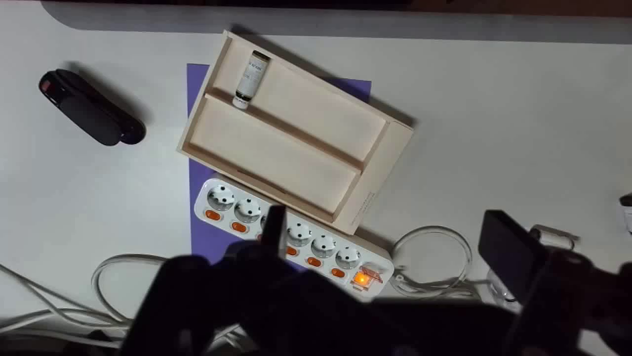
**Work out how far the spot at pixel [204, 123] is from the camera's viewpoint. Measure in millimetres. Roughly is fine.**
It's roughly 518 mm from the lens.

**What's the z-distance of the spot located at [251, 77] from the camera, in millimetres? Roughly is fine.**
It's about 481 mm away.

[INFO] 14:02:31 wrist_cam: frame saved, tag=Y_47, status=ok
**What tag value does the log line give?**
Y_47

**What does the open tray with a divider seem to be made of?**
Pale wood

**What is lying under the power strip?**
A purple sheet is lying partly under the power strip.

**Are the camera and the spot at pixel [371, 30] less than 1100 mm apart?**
Yes.

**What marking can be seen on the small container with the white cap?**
It has a pale label with dark printing on it.

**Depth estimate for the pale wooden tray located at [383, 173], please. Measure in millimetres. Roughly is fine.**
It's about 529 mm away.

